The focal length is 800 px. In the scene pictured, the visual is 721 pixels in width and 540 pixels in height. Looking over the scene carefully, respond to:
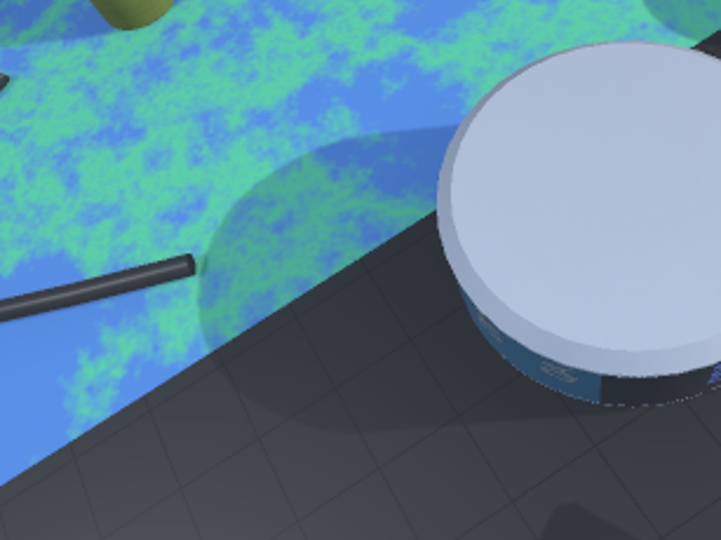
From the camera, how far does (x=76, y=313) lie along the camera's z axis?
0.784ft

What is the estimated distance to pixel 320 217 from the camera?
0.23 m

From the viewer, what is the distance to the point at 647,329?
161 millimetres

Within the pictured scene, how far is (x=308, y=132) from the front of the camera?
243 millimetres

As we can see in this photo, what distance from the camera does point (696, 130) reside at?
175mm

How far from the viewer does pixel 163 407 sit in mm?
221

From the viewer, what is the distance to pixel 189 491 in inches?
8.28

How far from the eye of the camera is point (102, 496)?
21.6 centimetres

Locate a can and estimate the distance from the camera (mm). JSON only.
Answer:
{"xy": [632, 219], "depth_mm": 171}
